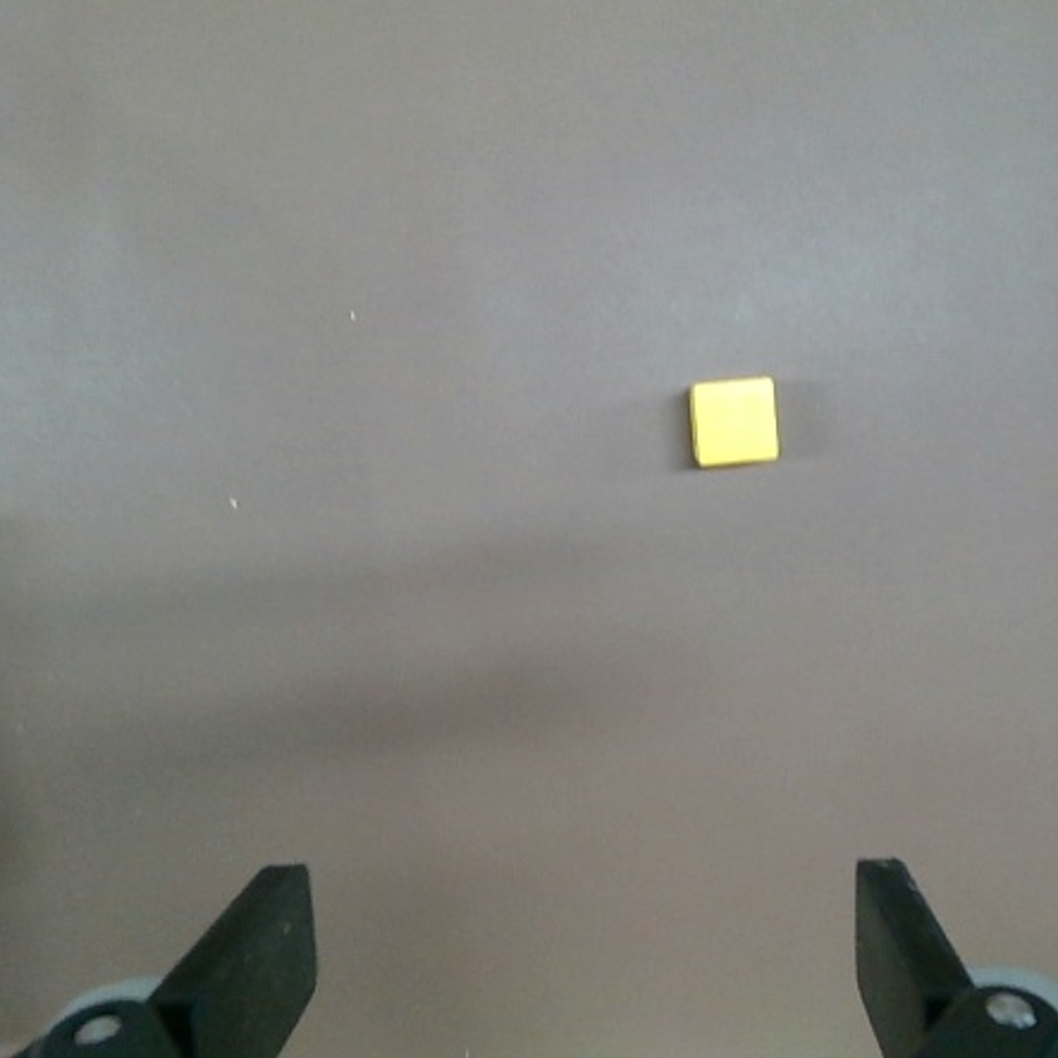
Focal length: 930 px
Operator: How broad is the small yellow block at (732, 411), in cm?
Robot: Something like 5.4 cm.
Operator: Camera-to-small yellow block at (732, 411) range, in cm?
Robot: 61.1 cm.
